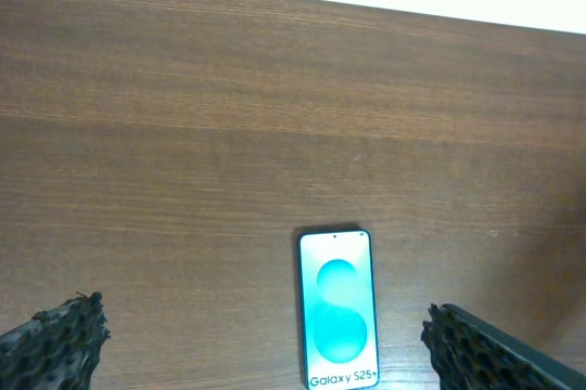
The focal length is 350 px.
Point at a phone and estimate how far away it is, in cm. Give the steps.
Position in the image: (334, 254)
Endpoints: (303, 313), (373, 308)
Apparent size = √((373 − 303)² + (313 − 308)²) = 70 px
Real size ≈ 7.2 cm
Depth = focal length × real size / apparent size = 350 × 7.2 / 70 = 36.0 cm
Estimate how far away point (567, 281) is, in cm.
41.2
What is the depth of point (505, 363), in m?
0.071
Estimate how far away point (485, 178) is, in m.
0.402
